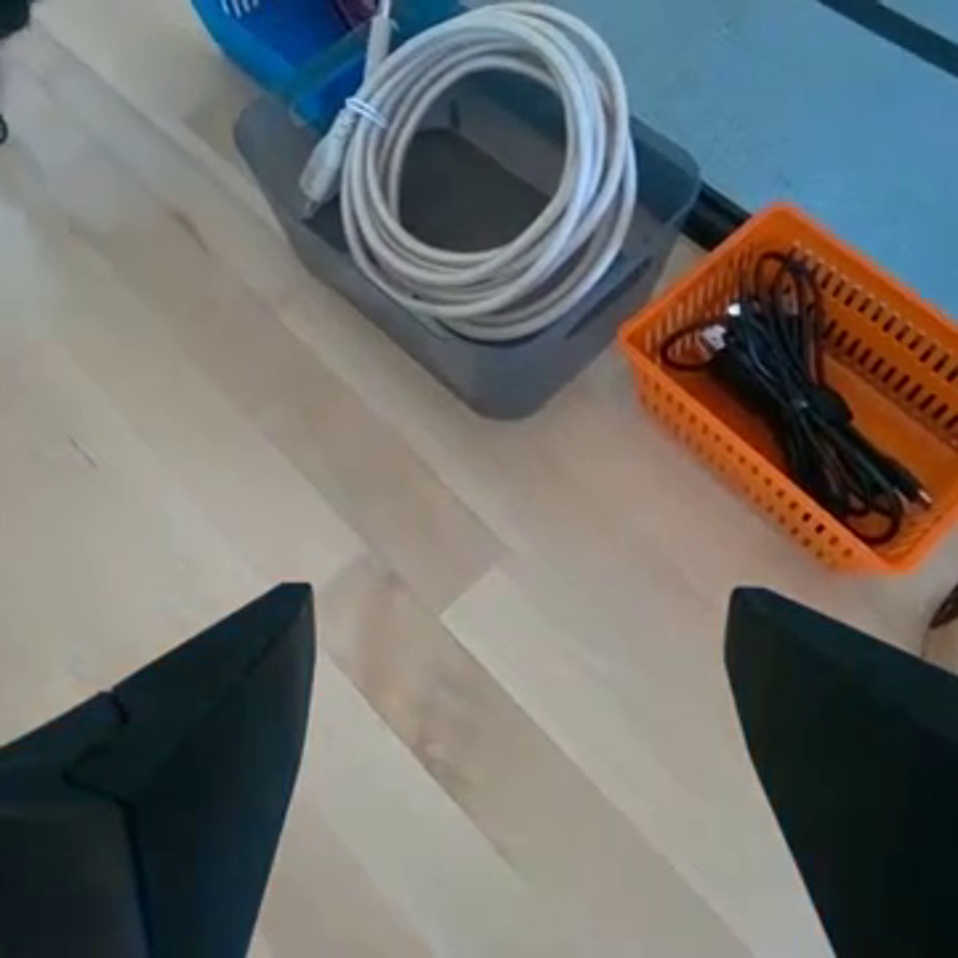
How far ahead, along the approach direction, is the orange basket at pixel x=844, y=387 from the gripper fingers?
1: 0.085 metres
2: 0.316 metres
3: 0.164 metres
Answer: 2
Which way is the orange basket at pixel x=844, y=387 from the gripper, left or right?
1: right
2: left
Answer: 1
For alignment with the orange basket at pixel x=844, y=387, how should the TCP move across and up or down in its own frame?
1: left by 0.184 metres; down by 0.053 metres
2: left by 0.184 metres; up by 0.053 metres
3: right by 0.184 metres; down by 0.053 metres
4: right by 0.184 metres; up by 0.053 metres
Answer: 3
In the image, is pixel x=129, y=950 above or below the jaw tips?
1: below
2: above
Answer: 1
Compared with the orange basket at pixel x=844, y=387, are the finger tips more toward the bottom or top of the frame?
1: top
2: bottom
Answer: 2
